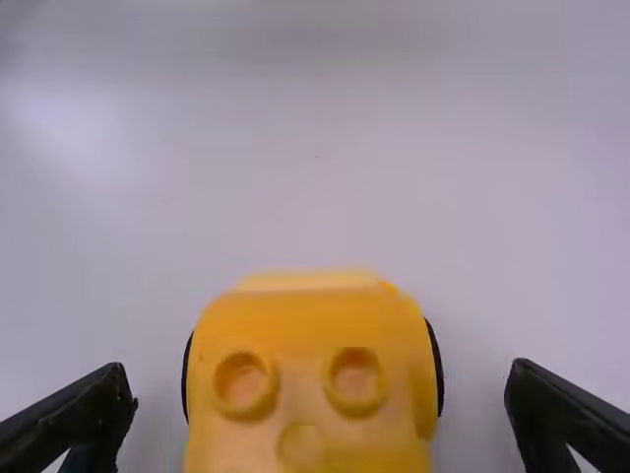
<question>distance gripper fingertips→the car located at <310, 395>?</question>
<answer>2.0 centimetres</answer>
